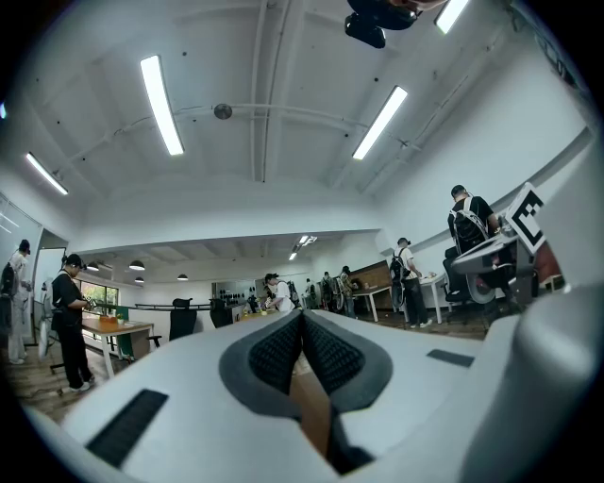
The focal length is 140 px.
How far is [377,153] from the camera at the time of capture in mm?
2419

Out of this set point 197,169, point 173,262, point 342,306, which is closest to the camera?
point 197,169

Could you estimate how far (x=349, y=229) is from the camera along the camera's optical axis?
2977 millimetres

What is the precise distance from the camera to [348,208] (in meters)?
3.176

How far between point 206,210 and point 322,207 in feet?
7.591

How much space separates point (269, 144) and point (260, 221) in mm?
1341

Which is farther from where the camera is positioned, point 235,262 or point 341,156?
point 235,262

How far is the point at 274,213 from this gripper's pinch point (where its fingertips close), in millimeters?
2671

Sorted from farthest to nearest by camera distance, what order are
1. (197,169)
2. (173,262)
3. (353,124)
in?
1. (173,262)
2. (197,169)
3. (353,124)

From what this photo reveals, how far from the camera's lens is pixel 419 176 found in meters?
2.223

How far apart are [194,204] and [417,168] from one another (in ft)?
14.540

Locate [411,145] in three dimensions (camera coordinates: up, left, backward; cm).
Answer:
(173.2, -199.9, -191.7)

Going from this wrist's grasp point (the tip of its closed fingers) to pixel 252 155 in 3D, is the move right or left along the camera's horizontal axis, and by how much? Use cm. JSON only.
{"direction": "left", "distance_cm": 84.6}

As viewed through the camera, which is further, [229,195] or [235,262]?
[235,262]

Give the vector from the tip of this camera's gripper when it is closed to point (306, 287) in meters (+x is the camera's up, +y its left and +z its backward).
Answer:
(-1.886, -0.225, -5.694)

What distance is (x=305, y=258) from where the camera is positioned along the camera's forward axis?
20.052 ft

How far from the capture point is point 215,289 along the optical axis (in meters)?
5.010

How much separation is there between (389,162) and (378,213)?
1333mm

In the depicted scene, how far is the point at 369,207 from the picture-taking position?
3369mm

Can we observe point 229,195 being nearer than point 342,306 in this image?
Yes

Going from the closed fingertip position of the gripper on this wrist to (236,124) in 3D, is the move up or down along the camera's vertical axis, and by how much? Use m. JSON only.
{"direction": "up", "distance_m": 1.864}

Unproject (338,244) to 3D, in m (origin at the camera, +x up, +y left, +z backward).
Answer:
(-0.149, -1.473, -5.479)

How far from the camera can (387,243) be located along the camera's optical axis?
120.64 inches

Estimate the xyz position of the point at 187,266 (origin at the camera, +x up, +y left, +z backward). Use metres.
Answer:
(-1.127, 4.992, -5.288)

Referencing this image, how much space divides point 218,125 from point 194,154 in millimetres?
750

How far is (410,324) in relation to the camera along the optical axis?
6.702ft

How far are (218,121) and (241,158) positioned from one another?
2.682 ft
